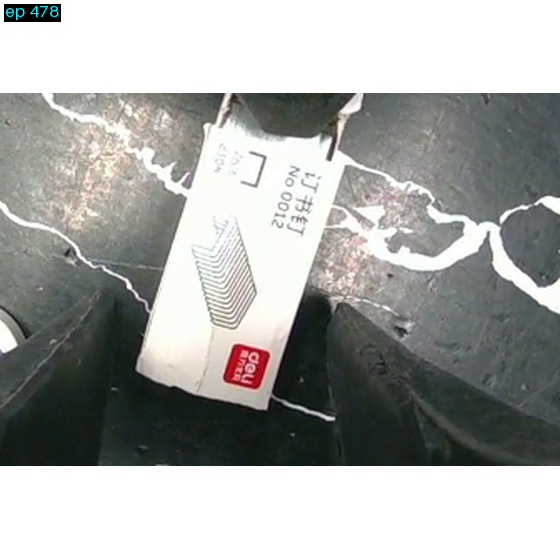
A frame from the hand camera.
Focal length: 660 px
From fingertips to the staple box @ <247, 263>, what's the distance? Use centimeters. about 2.0 cm
